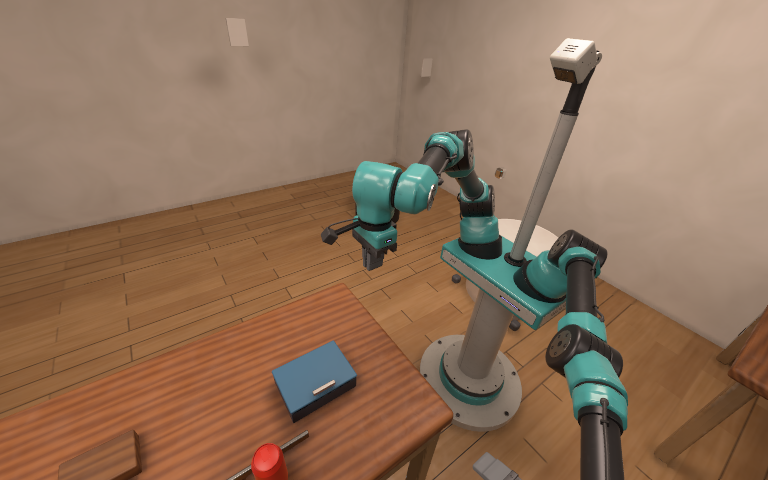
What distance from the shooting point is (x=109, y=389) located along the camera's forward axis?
84.2cm

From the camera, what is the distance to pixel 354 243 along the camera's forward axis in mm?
2768

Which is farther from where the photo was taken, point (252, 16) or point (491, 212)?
point (252, 16)

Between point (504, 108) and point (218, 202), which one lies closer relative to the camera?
point (504, 108)

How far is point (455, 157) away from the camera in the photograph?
0.748 metres

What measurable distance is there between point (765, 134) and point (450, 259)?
1.820m

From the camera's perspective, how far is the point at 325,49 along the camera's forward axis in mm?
3130

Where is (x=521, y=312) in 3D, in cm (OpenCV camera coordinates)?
(48.5, 25.6, 114.9)

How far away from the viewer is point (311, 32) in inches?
117.53

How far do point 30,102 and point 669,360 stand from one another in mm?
4445

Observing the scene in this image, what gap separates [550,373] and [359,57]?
326.9cm

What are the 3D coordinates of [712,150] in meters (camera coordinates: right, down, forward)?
(1.867, -0.509, 1.853)

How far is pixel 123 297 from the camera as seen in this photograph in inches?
83.54

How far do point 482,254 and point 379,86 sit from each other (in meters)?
2.979

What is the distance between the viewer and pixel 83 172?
2.548 meters

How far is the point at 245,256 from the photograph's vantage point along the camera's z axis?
99.97 inches

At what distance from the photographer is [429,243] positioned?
2.835 metres

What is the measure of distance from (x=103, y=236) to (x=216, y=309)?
140.3cm

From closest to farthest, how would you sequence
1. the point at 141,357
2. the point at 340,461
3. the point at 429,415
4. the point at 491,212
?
the point at 340,461, the point at 429,415, the point at 491,212, the point at 141,357

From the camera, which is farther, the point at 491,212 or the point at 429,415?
the point at 491,212

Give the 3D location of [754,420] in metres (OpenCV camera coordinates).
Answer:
(1.924, 0.937, 1.693)

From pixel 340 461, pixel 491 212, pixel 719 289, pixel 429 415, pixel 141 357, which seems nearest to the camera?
pixel 340 461

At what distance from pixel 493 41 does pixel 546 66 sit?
55.2 cm
